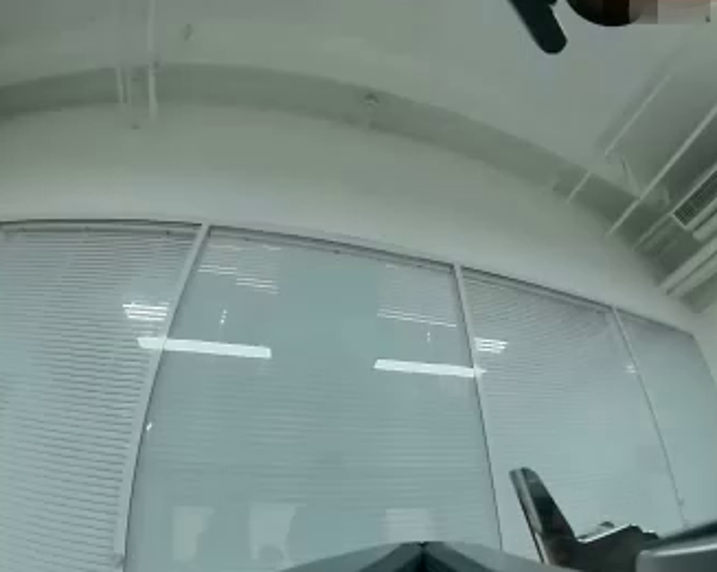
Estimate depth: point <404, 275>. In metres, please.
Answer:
1.545 m.
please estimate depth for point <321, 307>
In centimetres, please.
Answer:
The camera is 131.5 cm from point <321, 307>.
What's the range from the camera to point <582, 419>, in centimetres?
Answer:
120.3 cm, roughly.
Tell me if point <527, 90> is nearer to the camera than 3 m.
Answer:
yes
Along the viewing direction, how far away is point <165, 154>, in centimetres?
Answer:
Point <165, 154> sits about 189.6 cm away.
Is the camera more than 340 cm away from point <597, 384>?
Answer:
no
